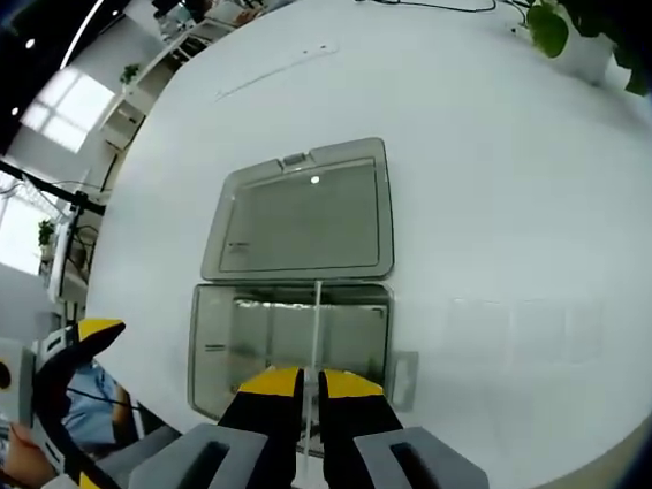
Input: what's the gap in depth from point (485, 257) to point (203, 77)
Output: 35.6 cm
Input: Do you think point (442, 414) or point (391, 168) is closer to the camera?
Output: point (442, 414)
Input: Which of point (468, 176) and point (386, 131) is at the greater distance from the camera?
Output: point (386, 131)
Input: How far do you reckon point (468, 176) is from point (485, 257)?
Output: 7.1 cm
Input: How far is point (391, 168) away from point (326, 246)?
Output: 9.7 cm
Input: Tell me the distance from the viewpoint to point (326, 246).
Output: 17.6 cm
